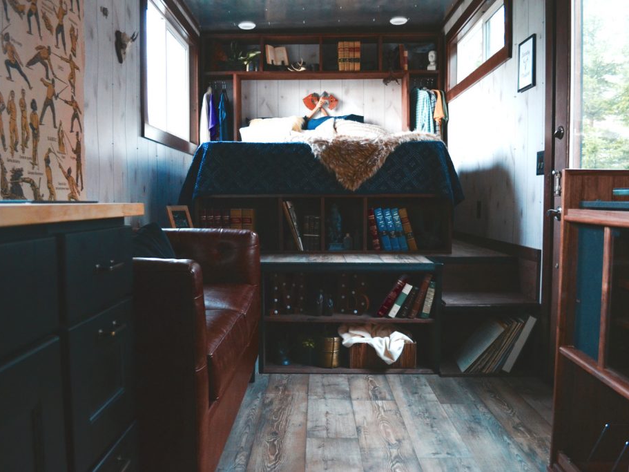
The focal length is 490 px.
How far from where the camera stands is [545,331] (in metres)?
2.64

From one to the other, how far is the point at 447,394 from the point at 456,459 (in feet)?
2.11

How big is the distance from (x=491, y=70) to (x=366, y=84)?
1.94 meters

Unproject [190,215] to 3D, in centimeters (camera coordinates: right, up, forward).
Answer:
(-88, 14, 342)

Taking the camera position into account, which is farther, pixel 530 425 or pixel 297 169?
pixel 297 169

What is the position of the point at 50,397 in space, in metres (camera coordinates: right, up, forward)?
(-0.45, -0.28, 0.82)

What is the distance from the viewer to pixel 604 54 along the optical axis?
7.25 feet

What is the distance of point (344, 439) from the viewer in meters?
1.94

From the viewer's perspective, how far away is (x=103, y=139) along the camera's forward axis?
7.74 feet

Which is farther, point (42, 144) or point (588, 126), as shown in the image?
point (588, 126)

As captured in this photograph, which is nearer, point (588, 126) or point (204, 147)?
point (588, 126)

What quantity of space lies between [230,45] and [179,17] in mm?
1029

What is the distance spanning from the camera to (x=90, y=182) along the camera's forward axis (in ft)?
7.26

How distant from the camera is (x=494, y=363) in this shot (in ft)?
8.85

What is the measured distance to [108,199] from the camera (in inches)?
95.3

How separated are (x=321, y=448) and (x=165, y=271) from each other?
999mm

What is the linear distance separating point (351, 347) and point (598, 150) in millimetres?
1575

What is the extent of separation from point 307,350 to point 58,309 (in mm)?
2041

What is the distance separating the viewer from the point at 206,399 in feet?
4.54

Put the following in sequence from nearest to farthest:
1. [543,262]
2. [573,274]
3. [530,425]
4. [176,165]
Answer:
[573,274]
[530,425]
[543,262]
[176,165]

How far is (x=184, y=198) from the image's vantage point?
10.6 ft

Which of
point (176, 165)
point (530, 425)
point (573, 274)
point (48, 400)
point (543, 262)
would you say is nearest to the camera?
point (48, 400)

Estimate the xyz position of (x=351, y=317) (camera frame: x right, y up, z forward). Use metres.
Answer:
(0.21, -0.46, 2.77)
